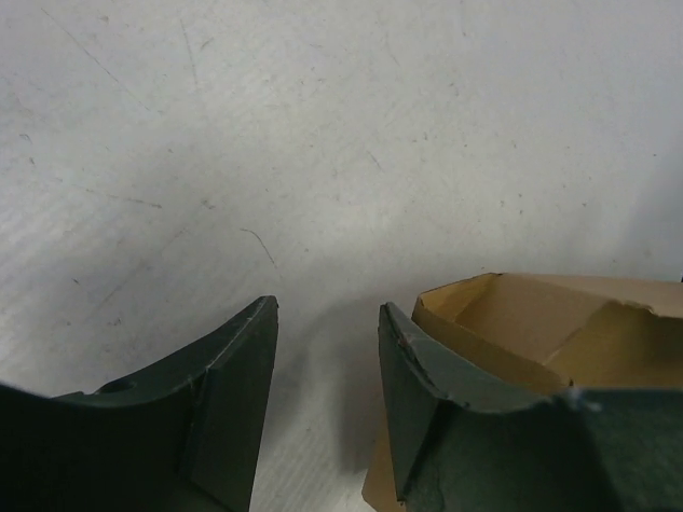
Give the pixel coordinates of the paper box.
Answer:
(559,322)

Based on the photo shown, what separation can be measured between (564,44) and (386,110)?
6.91 inches

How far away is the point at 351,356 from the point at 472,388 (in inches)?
4.28

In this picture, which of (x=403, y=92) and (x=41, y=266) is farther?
(x=403, y=92)

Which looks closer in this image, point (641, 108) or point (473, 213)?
point (473, 213)

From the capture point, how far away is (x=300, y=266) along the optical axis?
169 millimetres

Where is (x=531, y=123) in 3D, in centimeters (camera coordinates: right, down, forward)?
(11.7, -8.2, 26.0)

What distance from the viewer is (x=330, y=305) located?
0.175 meters

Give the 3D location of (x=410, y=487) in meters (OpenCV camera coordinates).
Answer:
(0.014, 0.048, 0.087)

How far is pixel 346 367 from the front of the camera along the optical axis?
0.178 meters

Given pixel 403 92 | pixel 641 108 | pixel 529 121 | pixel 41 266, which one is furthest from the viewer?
pixel 641 108

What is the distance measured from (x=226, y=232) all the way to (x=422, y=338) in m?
0.084

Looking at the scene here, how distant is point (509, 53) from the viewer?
0.831 feet

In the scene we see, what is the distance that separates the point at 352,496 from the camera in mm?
175

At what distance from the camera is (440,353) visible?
9.5 centimetres

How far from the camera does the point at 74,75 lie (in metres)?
0.132

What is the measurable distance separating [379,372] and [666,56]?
406 millimetres

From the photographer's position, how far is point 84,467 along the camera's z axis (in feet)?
0.153
